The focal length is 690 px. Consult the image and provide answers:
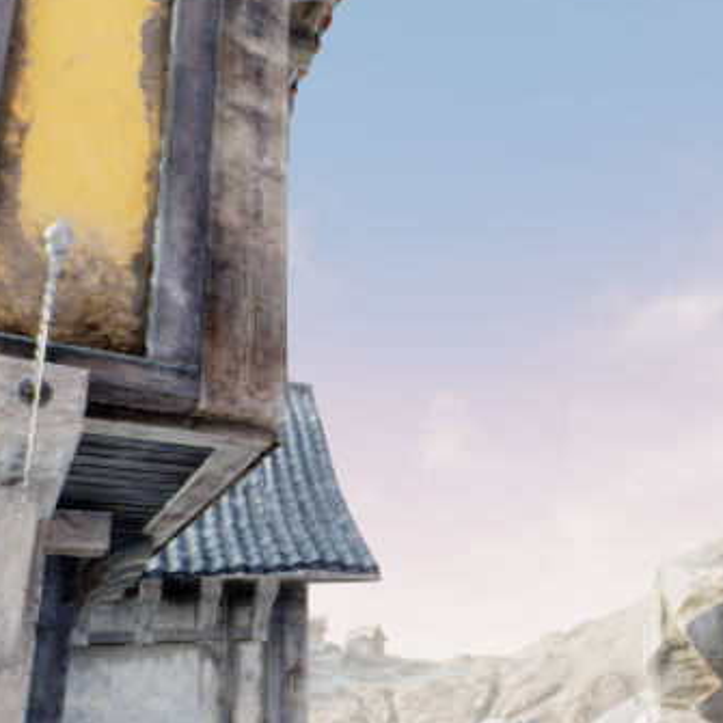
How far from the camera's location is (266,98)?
135 inches

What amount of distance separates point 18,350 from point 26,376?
306 millimetres

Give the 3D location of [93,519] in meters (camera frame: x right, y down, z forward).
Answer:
(-1.40, 0.86, 3.74)

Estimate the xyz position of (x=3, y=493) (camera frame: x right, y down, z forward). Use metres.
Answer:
(-1.26, 0.49, 2.57)

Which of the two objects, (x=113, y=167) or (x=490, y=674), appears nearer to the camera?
(x=113, y=167)

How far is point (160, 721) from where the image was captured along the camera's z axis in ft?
19.1

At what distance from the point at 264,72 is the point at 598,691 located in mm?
62842

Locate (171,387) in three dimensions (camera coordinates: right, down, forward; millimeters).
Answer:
(-668, 111, 2576)

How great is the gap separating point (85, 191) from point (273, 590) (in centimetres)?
436

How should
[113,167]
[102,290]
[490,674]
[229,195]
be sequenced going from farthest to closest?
[490,674], [229,195], [113,167], [102,290]

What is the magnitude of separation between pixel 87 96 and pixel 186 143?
387mm

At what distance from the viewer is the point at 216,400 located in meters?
2.68

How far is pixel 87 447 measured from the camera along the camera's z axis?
116 inches

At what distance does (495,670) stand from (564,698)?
67.2 feet

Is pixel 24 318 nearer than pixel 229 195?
Yes

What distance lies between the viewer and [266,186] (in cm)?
322

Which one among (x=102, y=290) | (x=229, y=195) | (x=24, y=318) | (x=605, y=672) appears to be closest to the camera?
(x=24, y=318)

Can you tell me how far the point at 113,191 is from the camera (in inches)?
113

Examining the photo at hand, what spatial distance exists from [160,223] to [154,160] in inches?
12.4

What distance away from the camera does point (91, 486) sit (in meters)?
3.45

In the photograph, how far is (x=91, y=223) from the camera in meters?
2.77

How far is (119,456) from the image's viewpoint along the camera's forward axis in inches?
120

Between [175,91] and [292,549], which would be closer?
[175,91]
